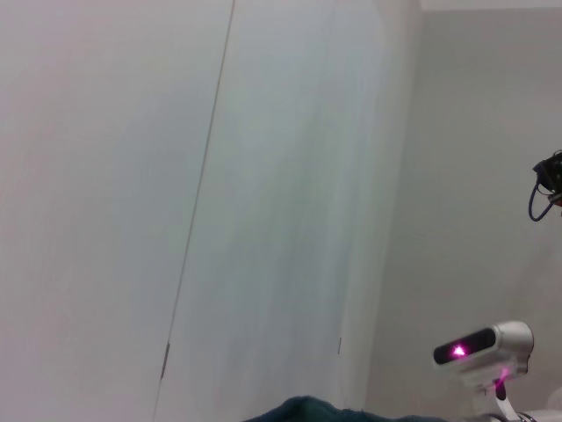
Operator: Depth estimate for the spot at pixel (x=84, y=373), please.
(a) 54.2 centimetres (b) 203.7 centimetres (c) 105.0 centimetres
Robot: a
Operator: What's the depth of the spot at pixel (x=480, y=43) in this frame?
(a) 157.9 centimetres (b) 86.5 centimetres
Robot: a
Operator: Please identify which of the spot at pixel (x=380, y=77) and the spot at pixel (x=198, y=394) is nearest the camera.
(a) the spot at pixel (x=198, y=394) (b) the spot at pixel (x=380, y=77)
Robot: a
